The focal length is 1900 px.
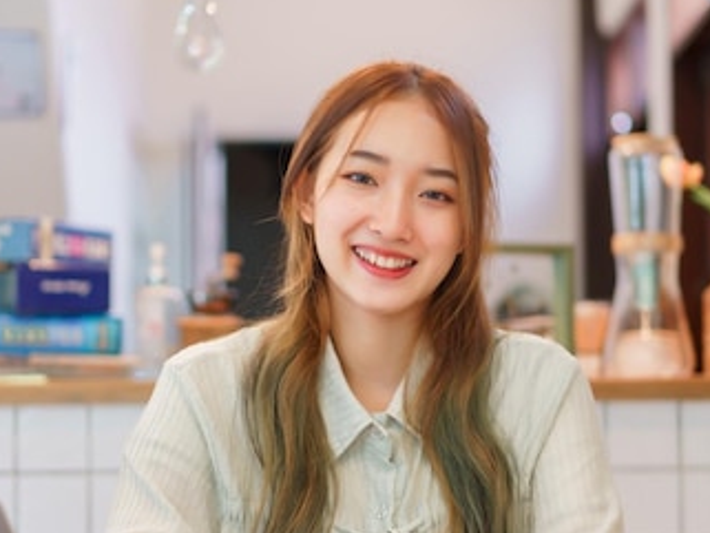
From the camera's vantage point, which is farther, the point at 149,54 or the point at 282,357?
the point at 149,54

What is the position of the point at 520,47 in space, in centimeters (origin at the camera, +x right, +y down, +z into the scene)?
(65, -86, 748)

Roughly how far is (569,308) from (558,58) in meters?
4.08

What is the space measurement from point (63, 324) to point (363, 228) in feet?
5.13

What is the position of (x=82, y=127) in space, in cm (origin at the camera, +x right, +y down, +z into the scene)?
(-80, -41, 557)

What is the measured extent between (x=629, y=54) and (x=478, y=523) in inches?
215

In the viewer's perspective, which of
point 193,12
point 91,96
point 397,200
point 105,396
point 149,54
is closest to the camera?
point 397,200

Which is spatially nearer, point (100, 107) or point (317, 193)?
point (317, 193)

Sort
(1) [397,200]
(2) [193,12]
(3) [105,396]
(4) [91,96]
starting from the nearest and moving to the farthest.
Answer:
(1) [397,200]
(3) [105,396]
(2) [193,12]
(4) [91,96]

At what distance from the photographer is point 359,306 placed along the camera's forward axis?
2051 mm

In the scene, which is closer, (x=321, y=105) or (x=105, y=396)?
(x=321, y=105)

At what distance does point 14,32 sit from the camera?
4.78m

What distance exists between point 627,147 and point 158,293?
1043 mm

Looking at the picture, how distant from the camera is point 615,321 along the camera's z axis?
352cm

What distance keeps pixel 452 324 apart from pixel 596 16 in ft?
18.3

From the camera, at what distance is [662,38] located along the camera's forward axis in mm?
6383

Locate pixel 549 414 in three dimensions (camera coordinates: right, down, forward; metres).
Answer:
(0.20, 0.16, 1.98)

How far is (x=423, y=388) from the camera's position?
6.55ft

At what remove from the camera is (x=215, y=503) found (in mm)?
1958

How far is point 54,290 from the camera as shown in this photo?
346 cm

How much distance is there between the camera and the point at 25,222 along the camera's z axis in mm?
3504

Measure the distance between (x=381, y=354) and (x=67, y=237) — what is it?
1593 millimetres

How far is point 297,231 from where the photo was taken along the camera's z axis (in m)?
2.12
